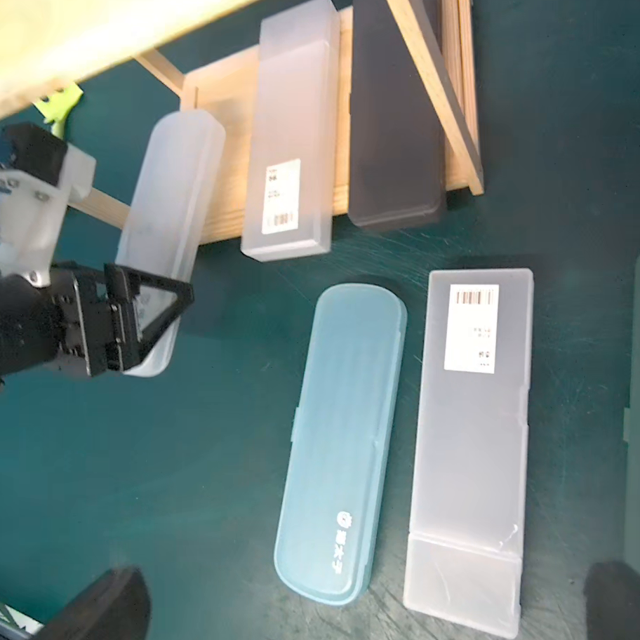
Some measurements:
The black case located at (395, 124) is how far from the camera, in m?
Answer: 0.356
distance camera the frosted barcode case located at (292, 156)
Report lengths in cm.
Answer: 38.8
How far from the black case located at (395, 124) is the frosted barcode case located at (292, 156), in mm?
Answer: 88
